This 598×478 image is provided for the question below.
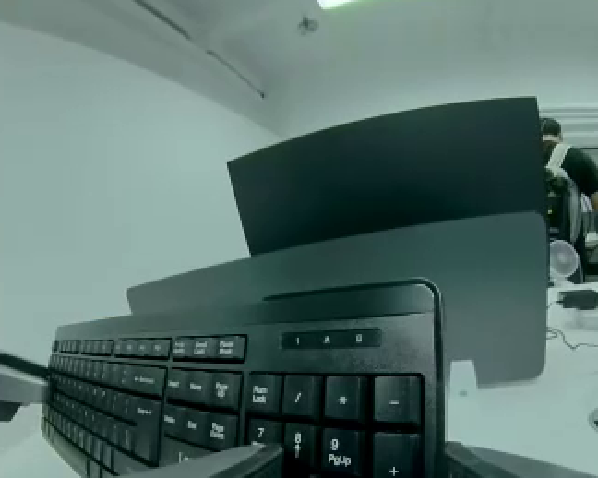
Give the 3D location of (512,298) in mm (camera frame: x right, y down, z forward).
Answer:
(282, 66, 299)

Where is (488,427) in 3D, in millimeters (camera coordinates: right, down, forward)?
(229, 224, 238)

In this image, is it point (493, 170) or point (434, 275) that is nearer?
point (434, 275)

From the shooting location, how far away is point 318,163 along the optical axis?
0.559 m

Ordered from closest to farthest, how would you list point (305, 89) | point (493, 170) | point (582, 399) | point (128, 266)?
point (582, 399), point (493, 170), point (128, 266), point (305, 89)

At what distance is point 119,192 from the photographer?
1.569 m

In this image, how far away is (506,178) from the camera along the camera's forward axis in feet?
1.410

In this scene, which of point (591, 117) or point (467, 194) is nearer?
point (467, 194)

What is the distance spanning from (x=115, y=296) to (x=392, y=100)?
10.487ft

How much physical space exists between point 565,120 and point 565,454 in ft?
11.600

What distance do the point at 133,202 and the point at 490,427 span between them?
1.914 metres

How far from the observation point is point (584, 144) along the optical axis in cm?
231.4

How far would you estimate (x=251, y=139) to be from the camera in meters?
3.086

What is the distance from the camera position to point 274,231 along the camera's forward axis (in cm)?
61.2

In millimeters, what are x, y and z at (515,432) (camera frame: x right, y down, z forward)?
(252, 218, 210)

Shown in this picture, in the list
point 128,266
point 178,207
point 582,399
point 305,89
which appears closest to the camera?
point 582,399

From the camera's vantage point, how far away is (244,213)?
2.084ft

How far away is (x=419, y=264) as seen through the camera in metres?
0.355

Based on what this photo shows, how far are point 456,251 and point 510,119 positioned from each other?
0.306 meters

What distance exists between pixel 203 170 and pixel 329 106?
188.5cm

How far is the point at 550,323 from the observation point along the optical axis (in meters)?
0.455

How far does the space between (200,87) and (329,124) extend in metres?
1.478

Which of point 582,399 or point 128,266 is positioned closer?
point 582,399
